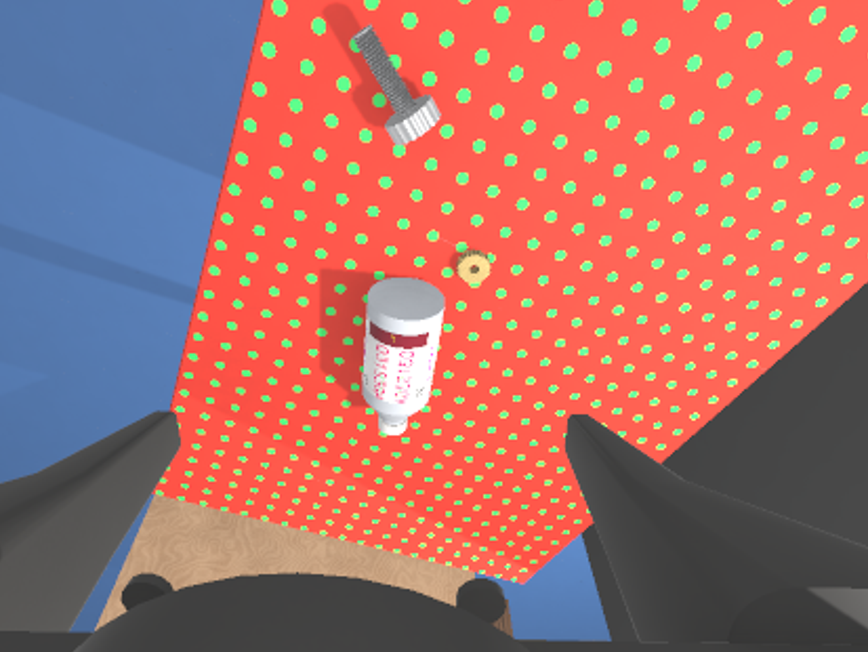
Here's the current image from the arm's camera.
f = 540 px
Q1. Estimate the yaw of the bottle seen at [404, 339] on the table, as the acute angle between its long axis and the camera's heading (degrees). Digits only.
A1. 10

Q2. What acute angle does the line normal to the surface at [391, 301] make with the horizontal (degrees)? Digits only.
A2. 0

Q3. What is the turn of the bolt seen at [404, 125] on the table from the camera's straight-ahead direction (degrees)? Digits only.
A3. 26

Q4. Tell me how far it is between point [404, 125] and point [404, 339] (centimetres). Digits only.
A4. 16.6

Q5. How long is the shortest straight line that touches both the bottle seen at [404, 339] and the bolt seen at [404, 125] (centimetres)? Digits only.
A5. 12.4

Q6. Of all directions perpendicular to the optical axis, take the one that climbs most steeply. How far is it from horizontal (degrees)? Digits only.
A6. 37

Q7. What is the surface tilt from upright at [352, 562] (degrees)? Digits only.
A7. 0

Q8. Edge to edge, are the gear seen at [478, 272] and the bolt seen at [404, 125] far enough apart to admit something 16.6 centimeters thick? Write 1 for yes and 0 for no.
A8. 0

